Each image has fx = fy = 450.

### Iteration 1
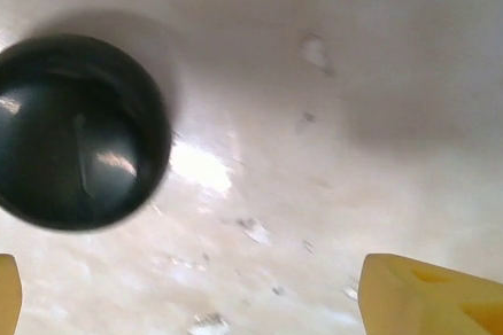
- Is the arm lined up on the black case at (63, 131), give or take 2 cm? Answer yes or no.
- No
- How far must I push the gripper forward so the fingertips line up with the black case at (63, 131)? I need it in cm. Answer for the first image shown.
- About 1.7 cm

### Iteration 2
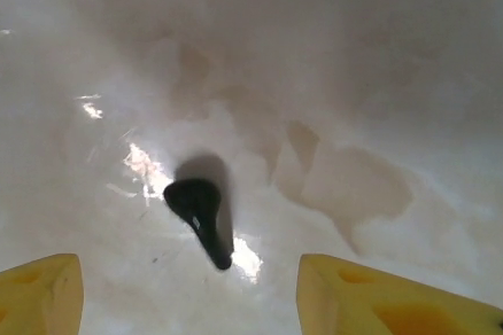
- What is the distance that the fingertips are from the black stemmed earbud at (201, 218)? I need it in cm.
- About 3.2 cm

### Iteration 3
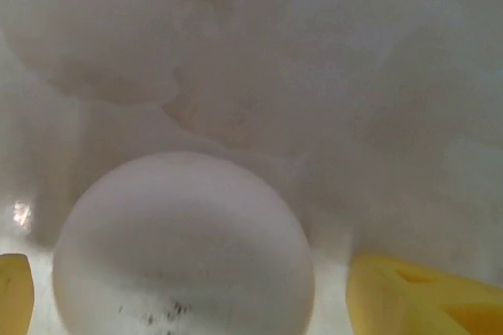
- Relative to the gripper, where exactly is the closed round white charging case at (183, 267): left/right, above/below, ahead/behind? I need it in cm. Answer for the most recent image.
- Left by 0.1 cm, up by 1.4 cm, back by 1.1 cm

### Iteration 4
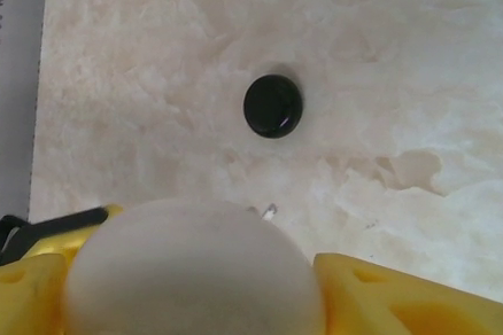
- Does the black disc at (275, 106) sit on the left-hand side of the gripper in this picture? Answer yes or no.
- No

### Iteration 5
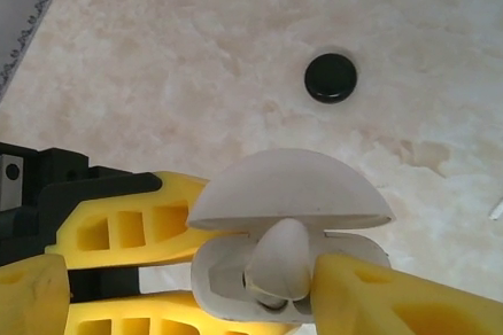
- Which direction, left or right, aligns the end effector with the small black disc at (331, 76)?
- Right

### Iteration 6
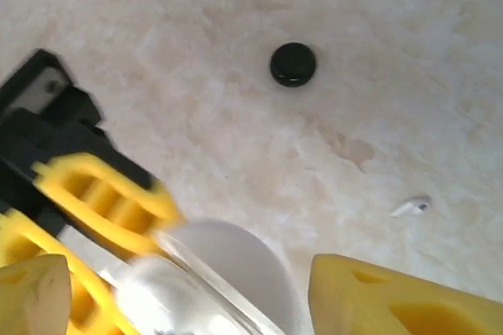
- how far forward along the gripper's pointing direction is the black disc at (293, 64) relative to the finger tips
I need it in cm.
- About 37.0 cm
